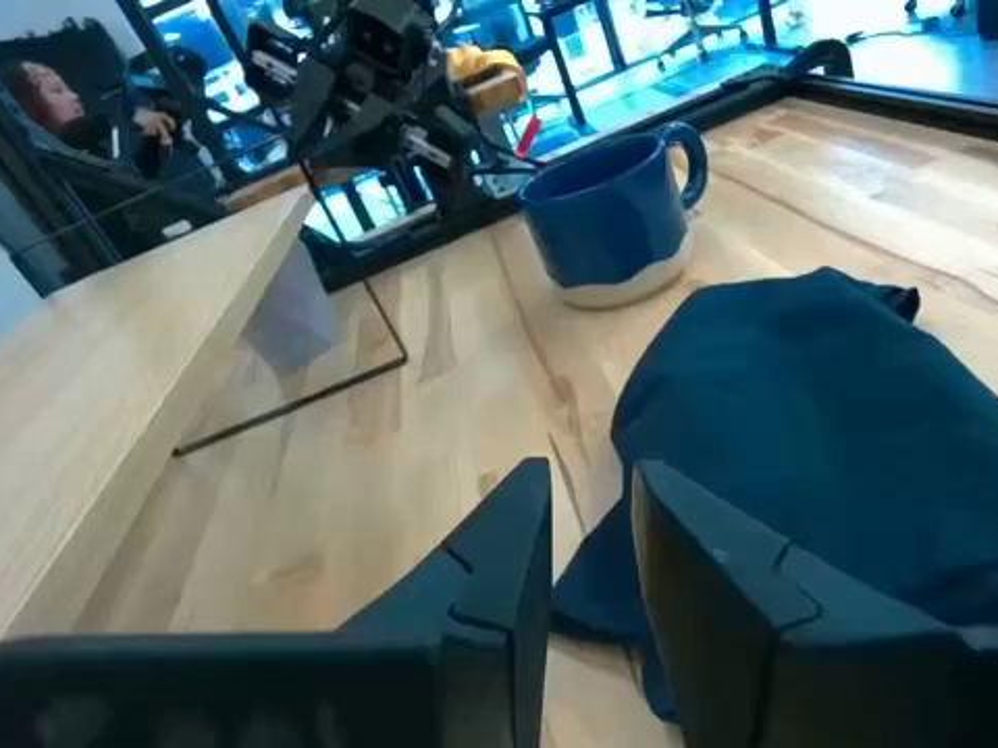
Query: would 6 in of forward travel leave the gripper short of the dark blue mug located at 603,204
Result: Yes
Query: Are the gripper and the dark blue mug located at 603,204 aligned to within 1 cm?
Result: No
